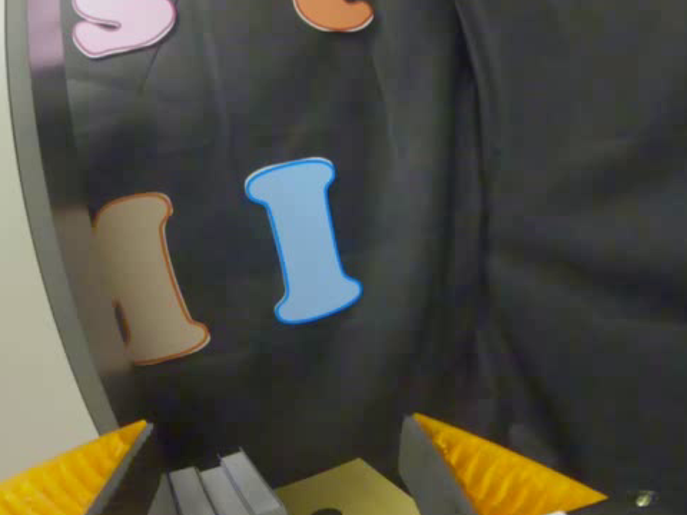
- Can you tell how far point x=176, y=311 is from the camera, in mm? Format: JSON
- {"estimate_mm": 682}
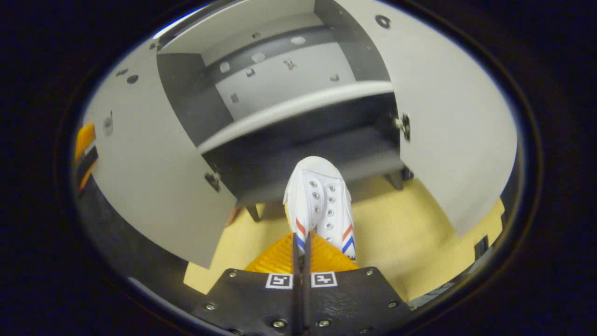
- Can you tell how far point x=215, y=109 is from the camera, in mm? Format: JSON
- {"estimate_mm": 397}
